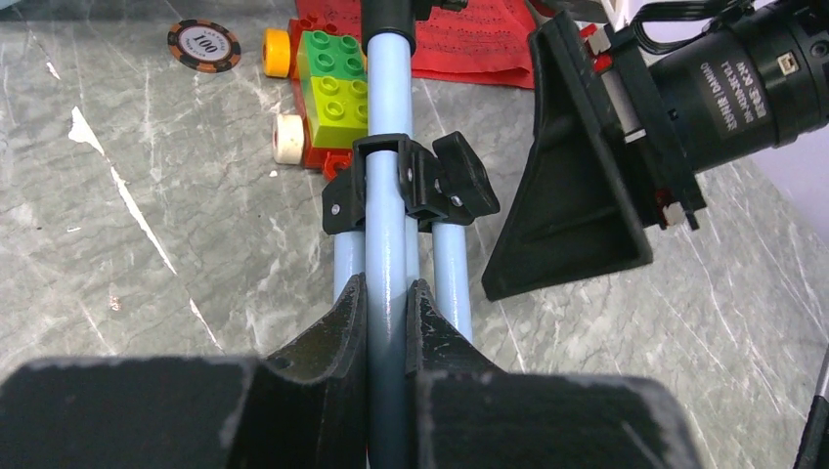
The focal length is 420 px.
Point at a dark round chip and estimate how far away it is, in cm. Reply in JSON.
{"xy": [205, 48], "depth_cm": 25.1}
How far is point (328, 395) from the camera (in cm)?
5.5
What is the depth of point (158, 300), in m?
0.187
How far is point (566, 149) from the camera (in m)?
0.174
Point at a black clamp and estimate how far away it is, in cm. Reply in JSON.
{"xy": [447, 192], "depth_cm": 16.1}
